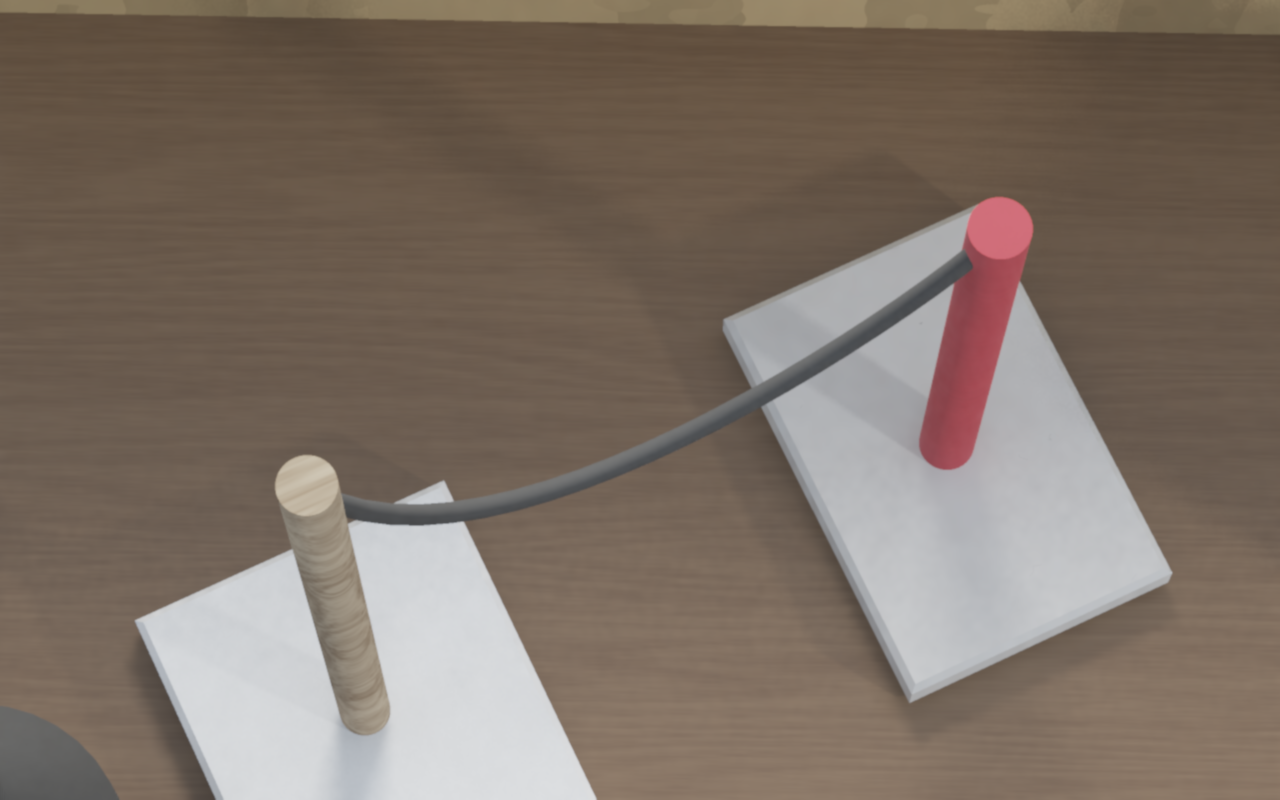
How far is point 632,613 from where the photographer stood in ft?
4.294

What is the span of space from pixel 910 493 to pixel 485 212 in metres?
0.154

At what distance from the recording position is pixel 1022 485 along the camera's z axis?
130.4cm

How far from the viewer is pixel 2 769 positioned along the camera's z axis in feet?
3.475

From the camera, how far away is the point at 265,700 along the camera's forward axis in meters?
1.286

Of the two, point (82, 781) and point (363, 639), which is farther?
point (363, 639)

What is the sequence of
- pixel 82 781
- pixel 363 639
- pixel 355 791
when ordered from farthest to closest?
pixel 355 791 → pixel 363 639 → pixel 82 781

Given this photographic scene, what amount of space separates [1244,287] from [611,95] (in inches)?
7.74

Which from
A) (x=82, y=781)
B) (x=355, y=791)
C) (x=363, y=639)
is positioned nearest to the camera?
(x=82, y=781)

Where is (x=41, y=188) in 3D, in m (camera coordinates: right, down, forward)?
(-0.178, -0.063, 1.345)

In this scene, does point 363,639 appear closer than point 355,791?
Yes

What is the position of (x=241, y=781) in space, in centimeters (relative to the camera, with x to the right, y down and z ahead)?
(-11.3, 10.8, 128.0)

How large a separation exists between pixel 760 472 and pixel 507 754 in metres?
0.114

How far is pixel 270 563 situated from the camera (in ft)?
4.258

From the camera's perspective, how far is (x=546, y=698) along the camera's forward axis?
1.288 metres

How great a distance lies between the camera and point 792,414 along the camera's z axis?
131.0cm

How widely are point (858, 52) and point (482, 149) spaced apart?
0.117 m

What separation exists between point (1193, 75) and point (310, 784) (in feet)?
1.115

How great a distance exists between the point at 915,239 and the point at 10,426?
27.1 cm

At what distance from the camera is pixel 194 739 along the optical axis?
1.283 meters

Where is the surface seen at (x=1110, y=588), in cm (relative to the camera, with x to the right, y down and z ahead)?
(13.5, 5.4, 129.6)

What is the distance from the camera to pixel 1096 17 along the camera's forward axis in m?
1.349
